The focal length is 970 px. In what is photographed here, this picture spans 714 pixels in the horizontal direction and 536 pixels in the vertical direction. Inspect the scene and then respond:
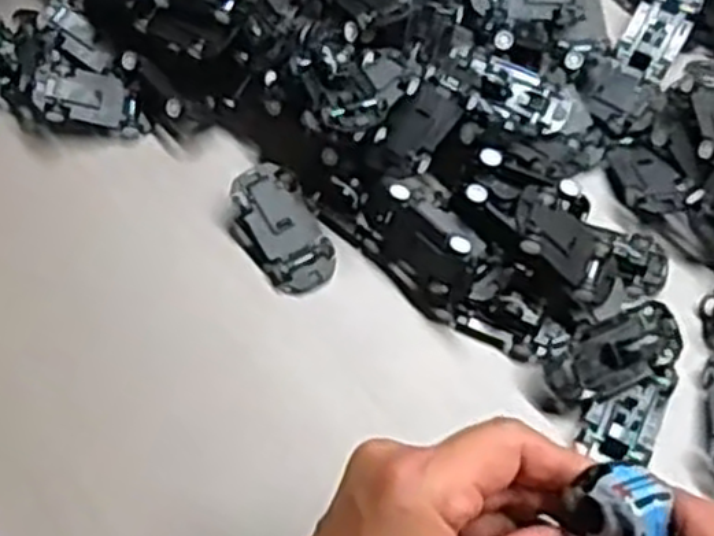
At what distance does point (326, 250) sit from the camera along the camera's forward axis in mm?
470

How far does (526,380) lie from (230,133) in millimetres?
197

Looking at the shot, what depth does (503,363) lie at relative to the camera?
0.46 m

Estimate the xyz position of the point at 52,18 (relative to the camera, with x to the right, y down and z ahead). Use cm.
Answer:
(-16.5, -13.5, 50.6)

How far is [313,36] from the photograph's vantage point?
0.48 metres

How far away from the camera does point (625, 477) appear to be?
339mm

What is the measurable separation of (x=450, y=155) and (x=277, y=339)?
4.74 inches

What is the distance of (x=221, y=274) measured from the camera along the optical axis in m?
0.47

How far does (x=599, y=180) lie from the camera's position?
50.7 cm

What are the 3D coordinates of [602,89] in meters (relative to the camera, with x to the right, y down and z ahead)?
(0.127, -0.094, 0.516)

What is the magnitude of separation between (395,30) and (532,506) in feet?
0.86

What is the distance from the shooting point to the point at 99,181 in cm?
49.1

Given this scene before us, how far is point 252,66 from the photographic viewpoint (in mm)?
489

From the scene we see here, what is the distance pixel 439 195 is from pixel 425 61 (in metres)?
0.07

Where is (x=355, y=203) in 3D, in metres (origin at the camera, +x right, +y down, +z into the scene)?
(-0.002, -0.032, 0.476)

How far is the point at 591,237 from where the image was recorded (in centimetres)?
45.5

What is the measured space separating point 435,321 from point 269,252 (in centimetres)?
8.5
